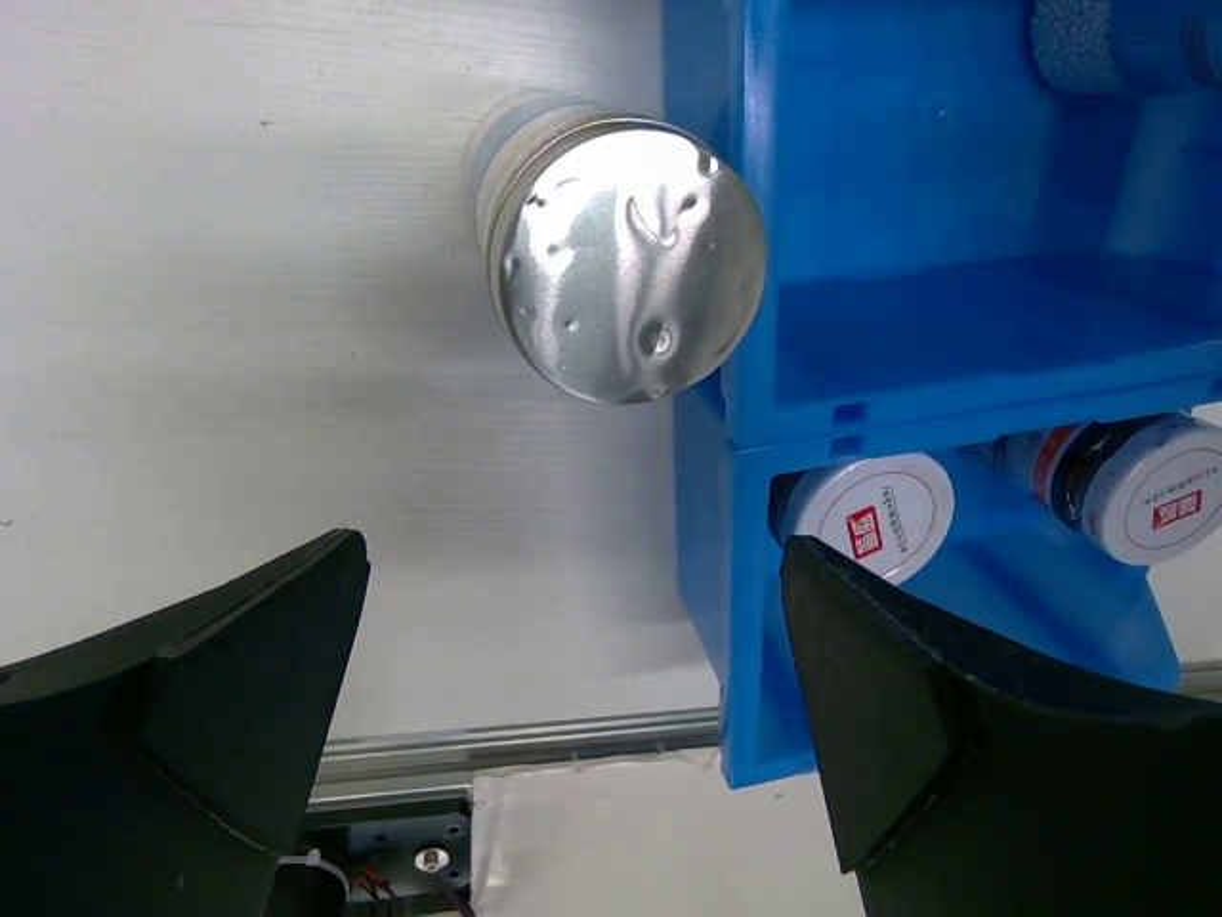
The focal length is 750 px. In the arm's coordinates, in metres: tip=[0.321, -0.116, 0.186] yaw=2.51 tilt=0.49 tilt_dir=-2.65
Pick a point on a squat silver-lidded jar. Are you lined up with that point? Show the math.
Squat silver-lidded jar: at (621, 237)
Going straight down, the gripper lands at: (490, 323)
Offset right in the picture ≈ 0.017 m
Offset up in the picture ≈ 0.056 m
Picture right, in the arm's axes = (cos(yaw), sin(yaw)) = (cos(2.51), sin(2.51)) = (-0.807, 0.590)
Picture up, in the arm's axes = (-sin(yaw), cos(yaw)) = (-0.590, -0.807)
Move = offset right × picture right + offset up × picture up = 0.017 × (-0.807, 0.590) + 0.056 × (-0.590, -0.807) = (-0.047, -0.035) m
New position = tip + move = (0.321, -0.116) + (-0.047, -0.035) = (0.274, -0.151) m
Distance to move = √((-0.047)² + (-0.035)²) = 0.059 m
Lined up (within 0.02 m)? 0.059 ≥ 0.02, so no
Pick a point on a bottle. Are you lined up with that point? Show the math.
Bottle: at (884, 511)
Going straight down, the gripper lands at: (490, 323)
Offset right in the picture ≈ 0.124 m
Offset up in the picture ≈ -0.046 m
Picture right, in the arm's axes = (cos(yaw), sin(yaw)) = (cos(2.51), sin(2.51)) = (-0.807, 0.590)
Picture up, in the arm's axes = (-sin(yaw), cos(yaw)) = (-0.590, -0.807)
Move = offset right × picture right + offset up × picture up = 0.124 × (-0.807, 0.590) + (-0.046) × (-0.590, -0.807) = (-0.073, 0.110) m
New position = tip + move = (0.321, -0.116) + (-0.073, 0.110) = (0.248, -0.006) m
Distance to move = √((-0.073)² + 0.110²) = 0.132 m
Lined up (within 0.02 m)? 0.132 ≥ 0.02, so no
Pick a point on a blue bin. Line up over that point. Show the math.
Blue bin: at (999, 243)
Going straight down, the gripper lands at: (490, 323)
Offset right in the picture ≈ 0.222 m
Offset up in the picture ≈ 0.026 m
Picture right, in the arm's axes = (cos(yaw), sin(yaw)) = (cos(2.51), sin(2.51)) = (-0.807, 0.590)
Picture up, in the arm's axes = (-sin(yaw), cos(yaw)) = (-0.590, -0.807)
Move = offset right × picture right + offset up × picture up = 0.222 × (-0.807, 0.590) + 0.026 × (-0.590, -0.807) = (-0.194, 0.110) m
New position = tip + move = (0.321, -0.116) + (-0.194, 0.110) = (0.127, -0.006) m
Distance to move = √((-0.194)² + 0.110²) = 0.223 m
Already lined up (within 0.02 m)? 0.223 ≥ 0.02, so no
